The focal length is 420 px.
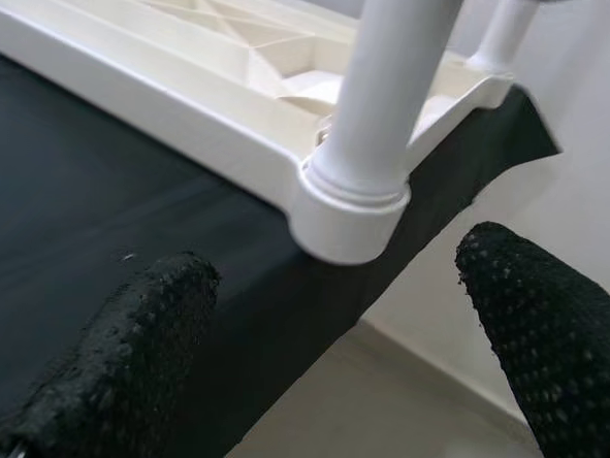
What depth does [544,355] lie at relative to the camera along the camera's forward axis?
0.228ft

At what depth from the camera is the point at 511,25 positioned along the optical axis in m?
0.462

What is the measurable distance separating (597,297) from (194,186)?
210 millimetres

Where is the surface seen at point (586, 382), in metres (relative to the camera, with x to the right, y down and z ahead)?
(0.041, 0.022, 0.061)

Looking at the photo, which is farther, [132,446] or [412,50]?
[412,50]

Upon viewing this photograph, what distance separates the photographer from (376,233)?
0.221 metres

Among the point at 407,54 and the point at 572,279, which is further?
the point at 407,54

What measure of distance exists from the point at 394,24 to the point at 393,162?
0.064 m

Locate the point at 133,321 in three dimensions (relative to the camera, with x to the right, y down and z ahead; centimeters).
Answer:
(-2.7, 1.5, 6.7)

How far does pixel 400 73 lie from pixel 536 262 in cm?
12.2

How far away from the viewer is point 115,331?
0.064 m

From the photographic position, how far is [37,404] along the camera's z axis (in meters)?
0.054

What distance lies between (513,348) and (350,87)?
144 millimetres

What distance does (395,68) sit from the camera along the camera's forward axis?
177mm

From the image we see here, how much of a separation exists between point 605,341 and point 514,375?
20 mm

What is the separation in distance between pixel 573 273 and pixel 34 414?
0.285 ft

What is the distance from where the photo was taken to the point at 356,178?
0.207 metres

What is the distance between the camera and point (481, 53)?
0.485 meters

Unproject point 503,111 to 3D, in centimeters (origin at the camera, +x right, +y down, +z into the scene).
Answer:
(24.3, -14.4, 51.0)

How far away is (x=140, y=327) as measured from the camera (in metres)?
0.067

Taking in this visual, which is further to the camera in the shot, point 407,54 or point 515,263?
point 407,54

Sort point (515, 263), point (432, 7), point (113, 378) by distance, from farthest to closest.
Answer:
point (432, 7) > point (515, 263) > point (113, 378)

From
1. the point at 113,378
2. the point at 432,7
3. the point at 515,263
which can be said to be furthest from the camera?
the point at 432,7
